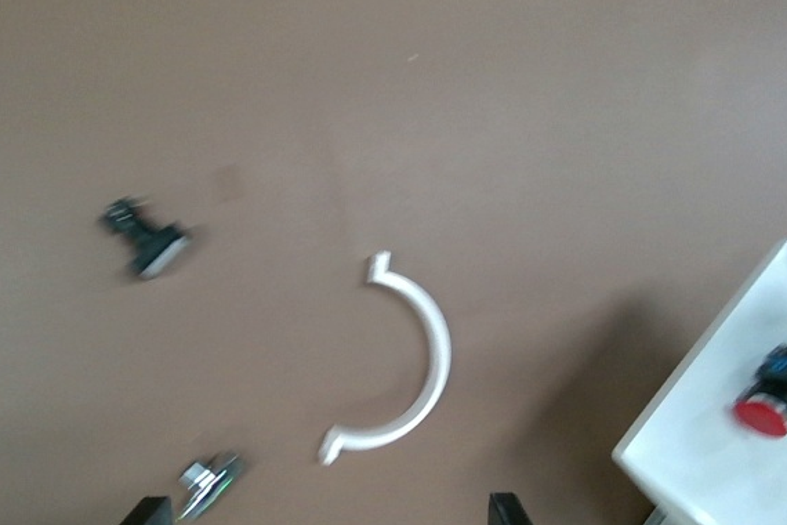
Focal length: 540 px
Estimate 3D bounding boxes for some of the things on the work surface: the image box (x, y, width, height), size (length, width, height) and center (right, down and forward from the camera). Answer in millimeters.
- black plastic part: [102, 198, 86, 78], [60, 49, 29], [-208, -26, 432] mm
- white curved handle: [319, 251, 132, 215], [196, 101, 18], [2, 98, 499] mm

